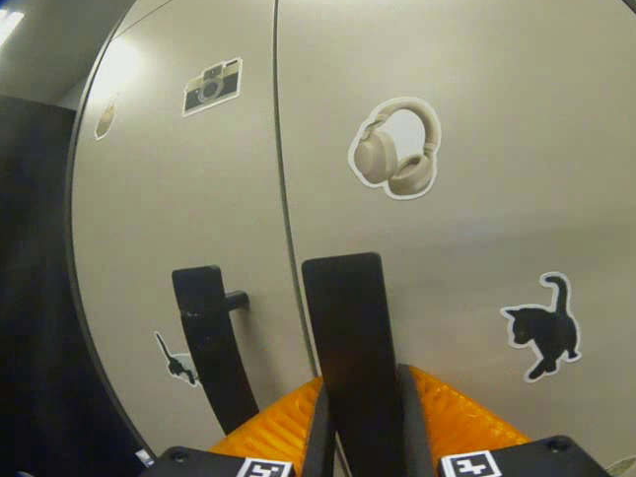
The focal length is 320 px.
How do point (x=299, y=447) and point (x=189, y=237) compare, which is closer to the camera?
point (x=299, y=447)
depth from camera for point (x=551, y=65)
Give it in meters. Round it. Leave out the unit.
0.11
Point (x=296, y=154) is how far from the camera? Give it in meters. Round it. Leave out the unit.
0.16
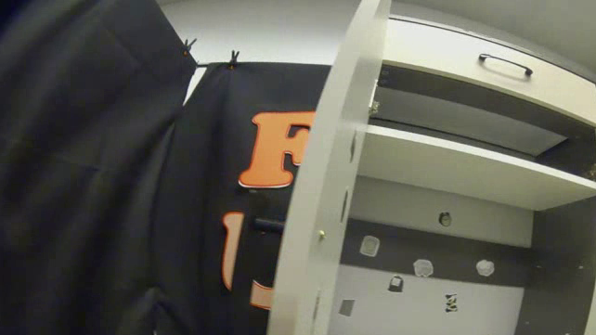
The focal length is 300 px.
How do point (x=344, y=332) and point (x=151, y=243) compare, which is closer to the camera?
point (x=344, y=332)
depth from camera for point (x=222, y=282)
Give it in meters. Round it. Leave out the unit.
0.78
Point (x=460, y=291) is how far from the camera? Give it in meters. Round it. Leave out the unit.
0.49
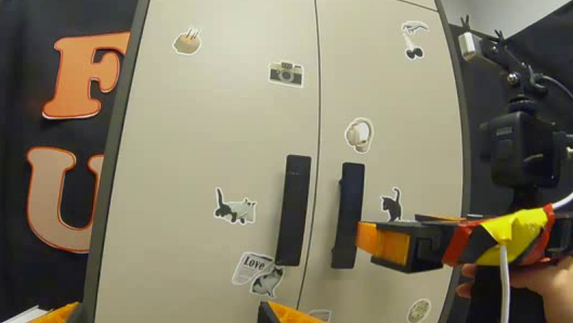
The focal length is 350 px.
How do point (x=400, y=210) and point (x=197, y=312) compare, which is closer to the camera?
point (x=197, y=312)
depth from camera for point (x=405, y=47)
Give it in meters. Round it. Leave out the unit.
0.54
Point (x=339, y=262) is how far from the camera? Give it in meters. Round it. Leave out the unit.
0.40
